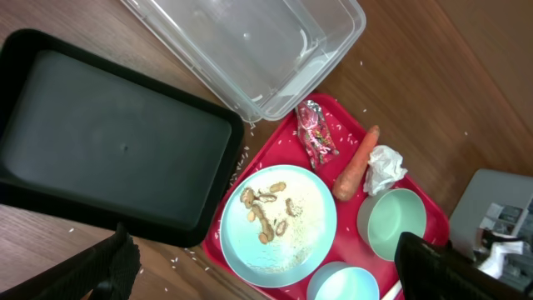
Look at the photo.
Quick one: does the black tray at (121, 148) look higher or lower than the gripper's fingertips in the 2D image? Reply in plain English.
The black tray at (121, 148) is higher in the 2D image.
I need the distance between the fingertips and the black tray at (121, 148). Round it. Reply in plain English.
About 0.31m from the black tray.
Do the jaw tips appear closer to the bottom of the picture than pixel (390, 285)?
No.
